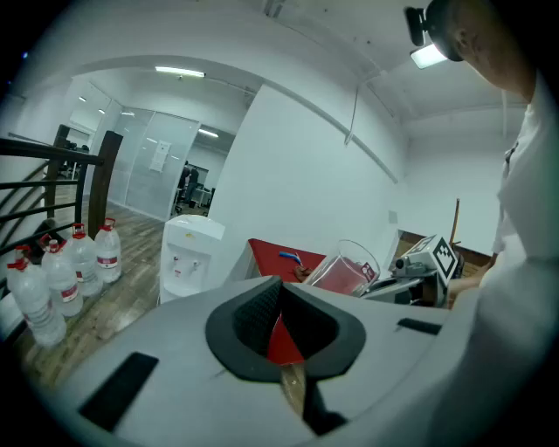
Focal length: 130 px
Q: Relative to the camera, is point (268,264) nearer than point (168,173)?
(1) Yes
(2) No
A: 1
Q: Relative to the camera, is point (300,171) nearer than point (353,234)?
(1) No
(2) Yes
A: 2
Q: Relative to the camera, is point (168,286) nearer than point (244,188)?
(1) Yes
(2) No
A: 1
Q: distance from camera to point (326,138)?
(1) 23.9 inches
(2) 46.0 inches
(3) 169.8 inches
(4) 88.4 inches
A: 2
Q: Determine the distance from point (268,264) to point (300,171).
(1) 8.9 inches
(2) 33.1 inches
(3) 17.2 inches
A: 2
